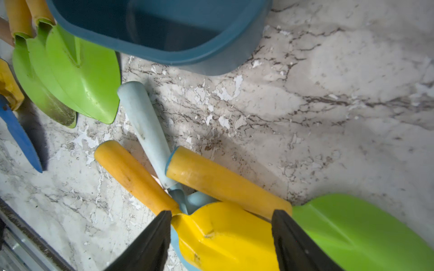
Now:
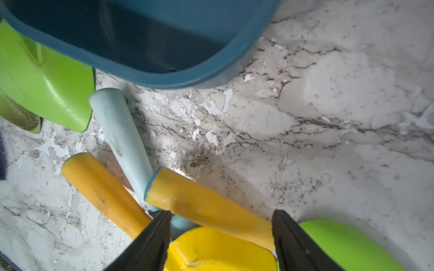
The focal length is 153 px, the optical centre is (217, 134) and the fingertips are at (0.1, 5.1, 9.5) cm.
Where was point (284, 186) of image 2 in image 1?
[295, 164]
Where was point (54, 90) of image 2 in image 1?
[88, 88]
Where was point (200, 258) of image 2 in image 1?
[215, 229]
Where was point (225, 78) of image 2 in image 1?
[234, 63]
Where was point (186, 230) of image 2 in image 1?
[202, 205]
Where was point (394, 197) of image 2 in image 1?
[410, 170]
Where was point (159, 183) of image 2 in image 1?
[178, 158]
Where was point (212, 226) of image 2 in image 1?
[226, 199]
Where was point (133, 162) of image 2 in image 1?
[154, 145]
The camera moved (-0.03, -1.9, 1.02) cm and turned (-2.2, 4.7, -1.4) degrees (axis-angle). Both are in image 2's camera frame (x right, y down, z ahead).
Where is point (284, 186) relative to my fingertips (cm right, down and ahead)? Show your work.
Same point in image 1: (295, 164)
Lens distortion: small
Without the rotation = (295, 164) rotated by (2.2, -4.7, 1.4) degrees = (279, 159)
Disparity in y = 159 - 186 = -27 px
Pixels from centre = 159 - 134 = 25 px
Depth = (focal length · move down - pixels from centre · move ahead) / disparity = (153 · (-1.9) - 25 · 1.02) / (-27) = (-290.7 - 25.5) / (-27) = -316.2 / (-27) = 11.7 cm
Right of the camera ≈ 5.1 cm
Down from the camera ≈ 3.7 cm
Offset = (right, down, depth) - fingertips = (5.1, 3.7, 11.7) - (0.1, 5.1, 9.5) = (5.0, -1.4, 2.2) cm
If I closed now, would that point be between the fingertips? no
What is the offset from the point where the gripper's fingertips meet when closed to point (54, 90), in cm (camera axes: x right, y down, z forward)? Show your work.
Same point in image 1: (88, 88)
Lens distortion: small
Without the rotation = (88, 88) rotated by (2.2, -4.7, 1.4) degrees = (64, 74)
Disparity in y = 74 - 90 = -16 px
Pixels from centre = 74 - 134 = -60 px
Depth = (focal length · move down - pixels from centre · move ahead) / disparity = (153 · (-1.9) - (-60) · 1.02) / (-16) = (-290.7 - (-61.2)) / (-16) = -229.5 / (-16) = 14.3 cm
Right of the camera ≈ -15.4 cm
Down from the camera ≈ -3.9 cm
Offset = (right, down, depth) - fingertips = (-15.4, -3.9, 14.3) - (0.1, 5.1, 9.5) = (-15.5, -9.0, 4.8) cm
If I closed now, would that point be between the fingertips? no
